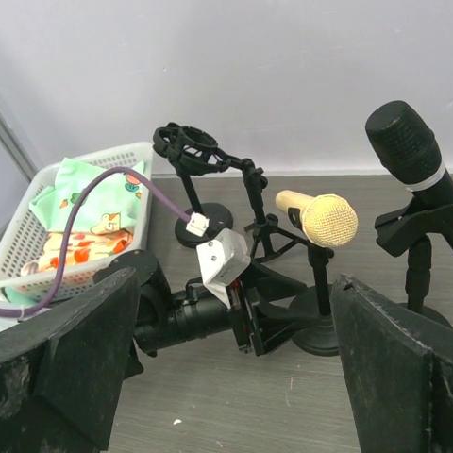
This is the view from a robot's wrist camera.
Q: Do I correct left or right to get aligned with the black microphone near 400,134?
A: right
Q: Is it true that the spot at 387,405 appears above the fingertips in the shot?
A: no
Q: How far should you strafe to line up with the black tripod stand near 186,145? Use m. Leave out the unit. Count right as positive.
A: -0.062
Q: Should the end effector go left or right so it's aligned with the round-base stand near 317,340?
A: right
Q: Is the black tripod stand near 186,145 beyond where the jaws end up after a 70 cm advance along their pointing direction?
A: no
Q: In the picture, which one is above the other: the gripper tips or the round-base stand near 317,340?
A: the gripper tips
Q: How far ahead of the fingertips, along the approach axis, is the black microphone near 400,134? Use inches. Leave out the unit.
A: 6.6
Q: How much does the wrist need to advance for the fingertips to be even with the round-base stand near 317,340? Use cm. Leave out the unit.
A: 15.4
